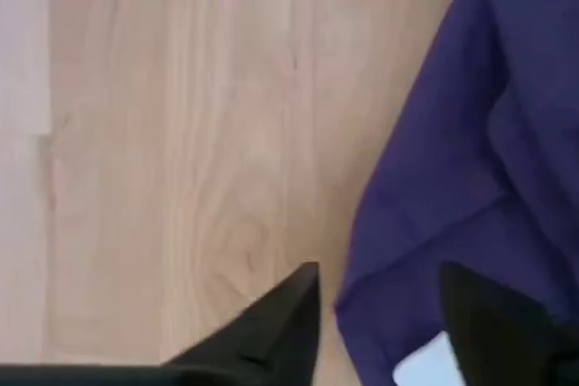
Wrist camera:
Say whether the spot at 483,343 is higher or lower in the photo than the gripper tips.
In the photo, the spot at 483,343 appears lower than the gripper tips.

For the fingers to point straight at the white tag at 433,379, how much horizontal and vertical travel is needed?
Adjust 1 inch right and 2 inches down.

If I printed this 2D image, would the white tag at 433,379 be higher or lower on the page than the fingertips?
In the 2D image, the white tag at 433,379 appears lower than the fingertips.

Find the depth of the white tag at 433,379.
I'd say 6 inches.

